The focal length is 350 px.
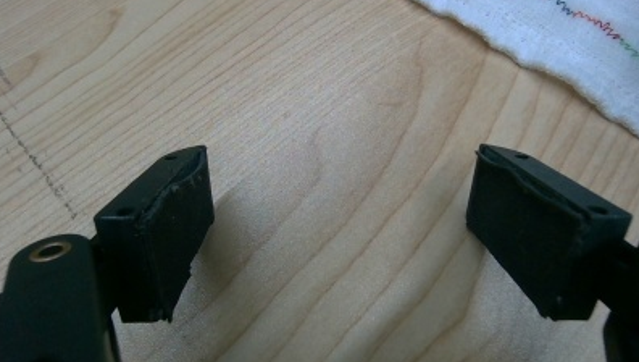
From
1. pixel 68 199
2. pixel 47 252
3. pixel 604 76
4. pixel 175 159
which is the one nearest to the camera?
pixel 47 252

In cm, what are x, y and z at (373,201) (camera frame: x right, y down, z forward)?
(1.6, 0.6, 10.4)

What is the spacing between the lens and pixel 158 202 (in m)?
0.066

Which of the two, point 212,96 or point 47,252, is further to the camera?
point 212,96

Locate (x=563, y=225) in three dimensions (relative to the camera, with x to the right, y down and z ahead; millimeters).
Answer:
(43, 8, 62)

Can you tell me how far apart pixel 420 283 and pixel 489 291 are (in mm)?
19

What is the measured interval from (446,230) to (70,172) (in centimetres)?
11.5

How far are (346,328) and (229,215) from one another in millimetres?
45

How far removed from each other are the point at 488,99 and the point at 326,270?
0.263ft

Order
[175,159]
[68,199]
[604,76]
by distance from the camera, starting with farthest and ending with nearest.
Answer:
[604,76]
[68,199]
[175,159]

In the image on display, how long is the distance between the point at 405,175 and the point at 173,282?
0.232ft

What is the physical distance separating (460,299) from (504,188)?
0.035 meters

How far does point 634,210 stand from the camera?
0.104m

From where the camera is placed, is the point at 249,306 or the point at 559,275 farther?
the point at 249,306

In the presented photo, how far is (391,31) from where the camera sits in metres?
0.132

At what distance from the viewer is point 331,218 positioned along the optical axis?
102 millimetres

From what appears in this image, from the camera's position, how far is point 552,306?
2.51 inches

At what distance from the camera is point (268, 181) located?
0.349 ft

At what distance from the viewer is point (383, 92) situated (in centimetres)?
12.0

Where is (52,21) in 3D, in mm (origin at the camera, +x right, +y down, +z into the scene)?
(-104, -62, 133)

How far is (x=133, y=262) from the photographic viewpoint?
0.062 m

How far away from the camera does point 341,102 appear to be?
0.389ft

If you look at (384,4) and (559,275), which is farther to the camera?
(384,4)
